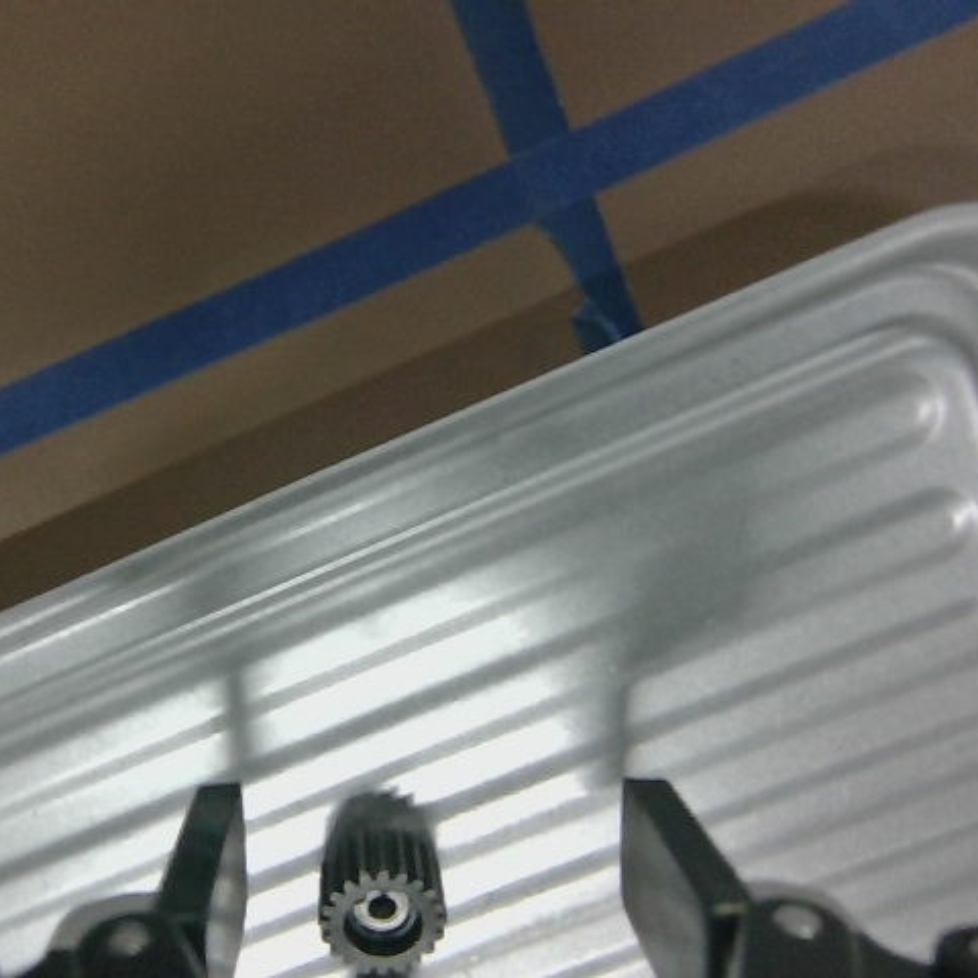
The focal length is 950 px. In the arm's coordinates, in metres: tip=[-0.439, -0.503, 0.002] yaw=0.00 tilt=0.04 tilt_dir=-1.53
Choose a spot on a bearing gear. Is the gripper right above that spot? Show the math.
Bearing gear: pixel (382, 897)
Going straight down, the gripper lands at: (427, 811)
Error right in the picture ≈ -0.008 m
Error up in the picture ≈ -0.012 m
Picture right, in the arm's axes = (cos(yaw), sin(yaw)) = (cos(0.00), sin(0.00)) = (1.000, 0.000)
Picture up, in the arm's axes = (-sin(yaw), cos(yaw)) = (0.000, 1.000)
Move = error right · picture right + error up · picture up = -0.008 · (1.000, 0.000) + (-0.012) · (0.000, 1.000) = (-0.008, -0.012) m
Goal = tip + move = (-0.439, -0.503) + (-0.008, -0.012) = (-0.447, -0.515) m
Length of the move = √((-0.008)² + (-0.012)²) = 0.014 m
Lined up (within 0.02 m)? 0.014 < 0.02, so yes
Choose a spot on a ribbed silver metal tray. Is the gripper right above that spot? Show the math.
Ribbed silver metal tray: pixel (767, 569)
Going straight down, the gripper lands at: (427, 811)
Error right in the picture ≈ 0.057 m
Error up in the picture ≈ 0.043 m
Picture right, in the arm's axes = (cos(yaw), sin(yaw)) = (cos(0.00), sin(0.00)) = (1.000, 0.000)
Picture up, in the arm's axes = (-sin(yaw), cos(yaw)) = (0.000, 1.000)
Move = error right · picture right + error up · picture up = 0.057 · (1.000, 0.000) + 0.043 · (0.000, 1.000) = (0.057, 0.043) m
Goal = tip + move = (-0.439, -0.503) + (0.057, 0.043) = (-0.382, -0.460) m
Length of the move = √(0.057² + 0.043²) = 0.071 m
Lined up (within 0.02 m)? 0.071 ≥ 0.02, so no
